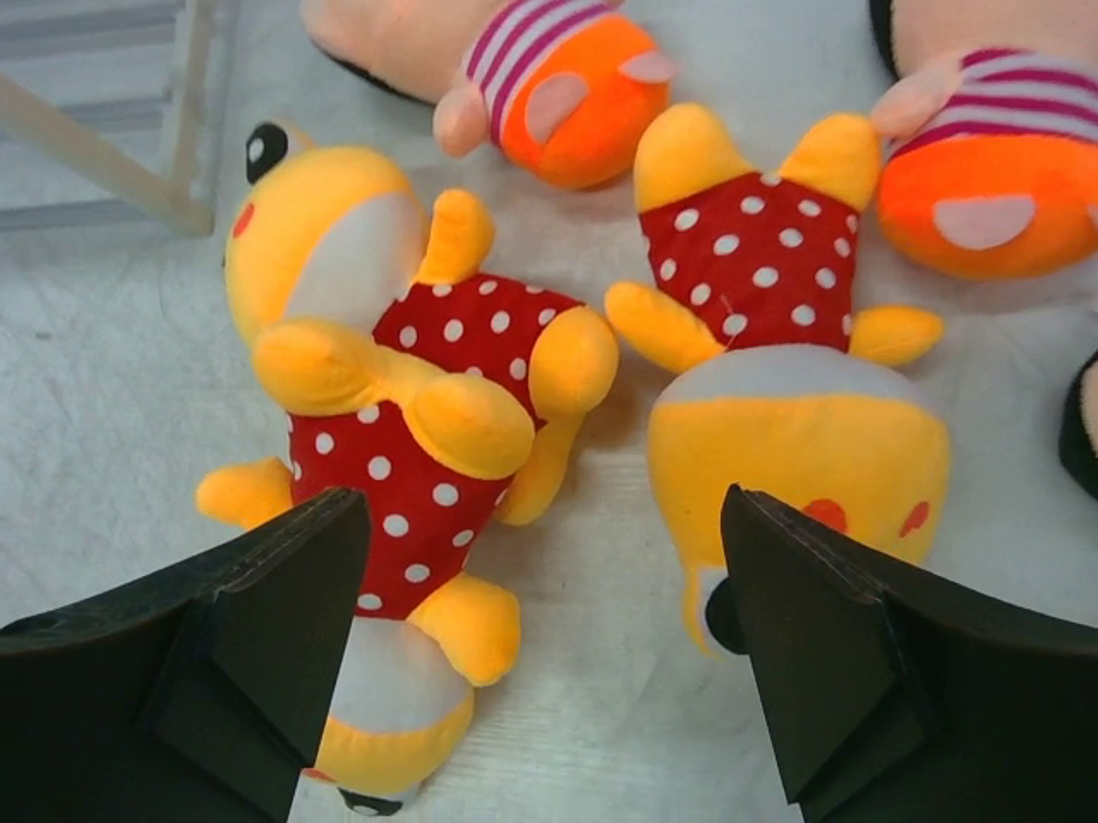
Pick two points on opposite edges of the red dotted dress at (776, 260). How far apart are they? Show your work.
Physical size ≈ 7.8 cm
Edges: (650, 259), (854, 262)
Apparent size = sqrt((854 - 650)^2 + (262 - 259)^2) = 204 px
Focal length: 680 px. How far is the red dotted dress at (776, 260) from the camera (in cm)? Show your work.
Distance = focal length * physical size / apparent size = 680 * 7.8 / 204 = 26.0 cm
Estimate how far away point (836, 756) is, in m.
0.091
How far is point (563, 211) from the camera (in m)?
0.336
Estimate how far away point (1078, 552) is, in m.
0.267
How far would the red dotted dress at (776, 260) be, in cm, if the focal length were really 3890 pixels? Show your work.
Distance = focal length * physical size / apparent size = 3890 * 7.8 / 204 = 148.7 cm
